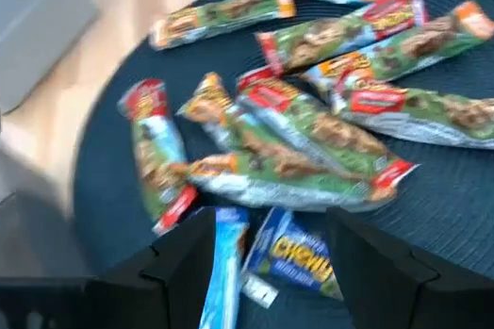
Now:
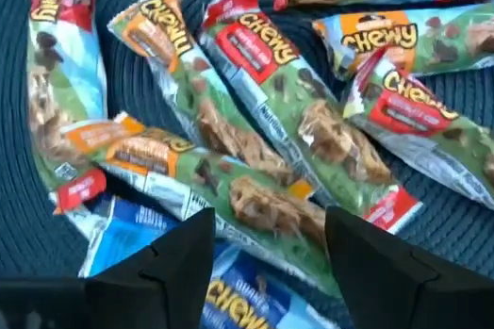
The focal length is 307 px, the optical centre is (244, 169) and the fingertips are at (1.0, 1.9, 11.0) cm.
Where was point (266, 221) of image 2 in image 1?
[299, 172]
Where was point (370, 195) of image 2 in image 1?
[374, 162]
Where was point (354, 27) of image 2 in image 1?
[328, 67]
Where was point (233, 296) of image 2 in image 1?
[295, 246]
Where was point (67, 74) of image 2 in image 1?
[159, 143]
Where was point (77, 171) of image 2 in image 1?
[175, 190]
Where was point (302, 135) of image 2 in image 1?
[315, 136]
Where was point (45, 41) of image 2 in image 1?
[145, 128]
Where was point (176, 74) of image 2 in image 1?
[225, 124]
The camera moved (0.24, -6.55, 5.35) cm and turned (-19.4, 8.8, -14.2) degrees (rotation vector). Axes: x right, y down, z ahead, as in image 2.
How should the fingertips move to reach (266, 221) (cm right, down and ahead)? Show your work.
Same point in image 1: (299, 172)
Lens distortion: small
Corrected for the turn = (299, 172) rotated by (19.4, -8.8, 14.2) degrees = (264, 74)
Shift in y = 74 - 221 = -147 px
Pixels from centre = 74 - 169 = -95 px
Depth = (focal length · move down - pixels from centre · move ahead) / shift = (307 · (-6.55) - (-95) · 5.35) / (-147) = (-2010.85 - (-508.25)) / (-147) = -1502.6 / (-147) = 10.2 cm
Right of the camera = (x - centre x) · depth / focal length = (266 - 244) · 10.2 / 307 = 0.7 cm
Down from the camera = (y - centre y) · depth / focal length = (221 - 169) · 10.2 / 307 = 1.7 cm
Offset = (right, down, depth) - fingertips = (0.7, 1.7, 10.2) - (1.0, 1.9, 11.0) = (-0.3, -0.2, -0.8) cm
Between the fingers? yes
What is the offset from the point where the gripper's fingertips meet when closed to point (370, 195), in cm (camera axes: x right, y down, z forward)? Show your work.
Same point in image 1: (374, 162)
Lens distortion: small
Corrected for the turn = (374, 162) rotated by (19.4, -8.8, 14.2) degrees = (337, 85)
Shift in y = 85 - 195 = -110 px
Pixels from centre = 85 - 169 = -84 px
Depth = (focal length · move down - pixels from centre · move ahead) / shift = (307 · (-6.55) - (-84) · 5.35) / (-110) = (-2010.85 - (-449.4)) / (-110) = -1561.45 / (-110) = 14.2 cm
Right of the camera = (x - centre x) · depth / focal length = (370 - 244) · 14.2 / 307 = 5.8 cm
Down from the camera = (y - centre y) · depth / focal length = (195 - 169) · 14.2 / 307 = 1.2 cm
Offset = (right, down, depth) - fingertips = (5.8, 1.2, 14.2) - (1.0, 1.9, 11.0) = (4.8, -0.7, 3.2) cm
Between the fingers? no
